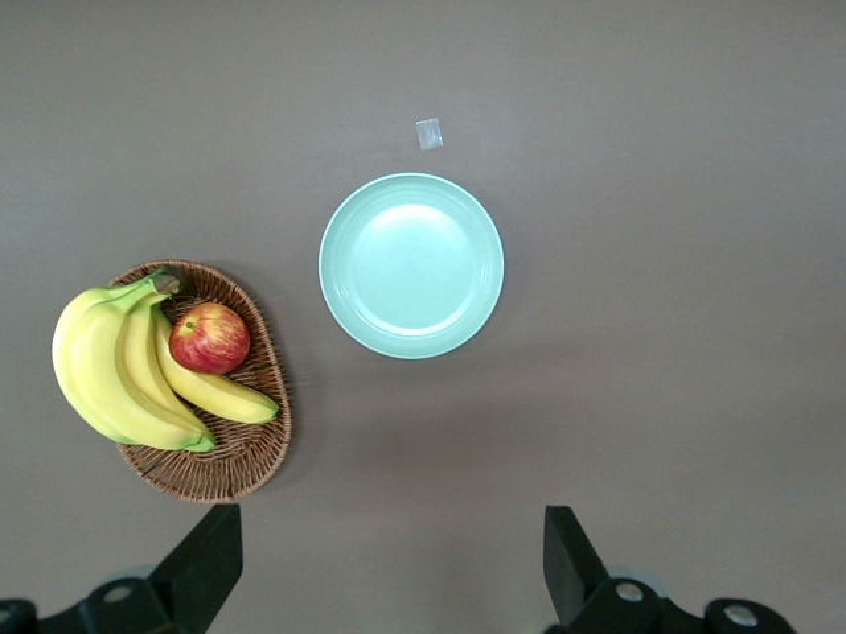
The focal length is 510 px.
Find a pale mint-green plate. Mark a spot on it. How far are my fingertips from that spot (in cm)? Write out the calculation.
Where the fingertips would meet: at (395, 516), depth ≈ 16.4 cm
Pale mint-green plate: at (413, 264), depth ≈ 56.5 cm
Forward = object depth − fingertip depth = 56.5 − 16.4 = 40.1 cm
Right of the fingertips ≈ -0.5 cm
Down from the fingertips ≈ -12.6 cm
Straight-line distance = √(forward² + right² + down²) = √(40.1² + (-0.5)² + (-12.6)²) = 42.0 cm
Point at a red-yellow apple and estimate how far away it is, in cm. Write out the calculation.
Pixel: (209, 337)
Opposite edges: (177, 322), (244, 356)
Size in the image = √((244 − 177)² + (356 − 322)²) = 75 px
Real size ≈ 7.6 cm
Distance = focal length × real size ÷ size in the image = 510 × 7.6 ÷ 75 = 51.7 cm
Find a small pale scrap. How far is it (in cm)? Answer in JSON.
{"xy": [430, 138], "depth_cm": 54.8}
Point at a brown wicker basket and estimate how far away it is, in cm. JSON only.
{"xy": [247, 455], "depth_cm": 60.3}
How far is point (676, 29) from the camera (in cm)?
52.6
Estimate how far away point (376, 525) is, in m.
0.62
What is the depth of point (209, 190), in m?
0.56
